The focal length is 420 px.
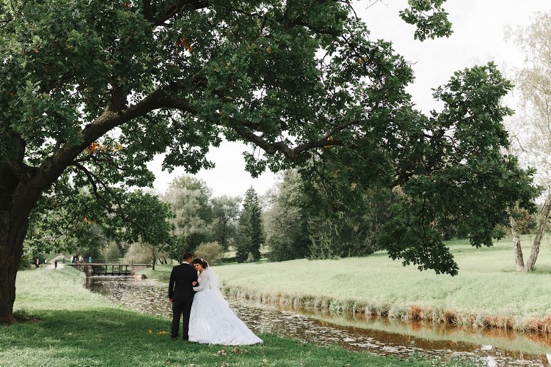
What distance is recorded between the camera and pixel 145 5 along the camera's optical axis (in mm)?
11375

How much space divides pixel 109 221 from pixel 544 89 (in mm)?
27734

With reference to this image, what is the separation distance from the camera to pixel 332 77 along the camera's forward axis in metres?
12.9

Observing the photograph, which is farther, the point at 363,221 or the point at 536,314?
the point at 363,221

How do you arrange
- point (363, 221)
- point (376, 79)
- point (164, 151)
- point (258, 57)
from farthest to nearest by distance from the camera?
point (363, 221)
point (164, 151)
point (376, 79)
point (258, 57)

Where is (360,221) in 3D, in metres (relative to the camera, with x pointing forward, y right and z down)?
(53.50, 10.77, 4.78)

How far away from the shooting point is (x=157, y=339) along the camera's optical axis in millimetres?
11008

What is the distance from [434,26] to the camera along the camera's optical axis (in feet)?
38.6

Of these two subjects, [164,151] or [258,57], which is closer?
[258,57]

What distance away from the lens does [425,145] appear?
9.94 metres

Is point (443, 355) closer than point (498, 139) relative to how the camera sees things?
No

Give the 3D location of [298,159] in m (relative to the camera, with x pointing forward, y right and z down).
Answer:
(11.21, 0.61, -0.64)

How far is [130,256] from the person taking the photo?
6206 cm

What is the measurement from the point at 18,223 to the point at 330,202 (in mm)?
9325

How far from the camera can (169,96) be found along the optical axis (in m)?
11.8

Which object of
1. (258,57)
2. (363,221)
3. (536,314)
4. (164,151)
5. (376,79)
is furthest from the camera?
(363,221)

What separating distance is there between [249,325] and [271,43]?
1325cm

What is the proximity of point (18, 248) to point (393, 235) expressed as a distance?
35.3 ft

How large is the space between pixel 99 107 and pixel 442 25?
1137cm

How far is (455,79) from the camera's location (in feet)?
33.9

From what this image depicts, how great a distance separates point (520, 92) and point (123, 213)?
27575 mm

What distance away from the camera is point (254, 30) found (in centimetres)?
1207

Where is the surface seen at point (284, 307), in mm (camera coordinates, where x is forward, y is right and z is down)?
(25500, 538, 7544)
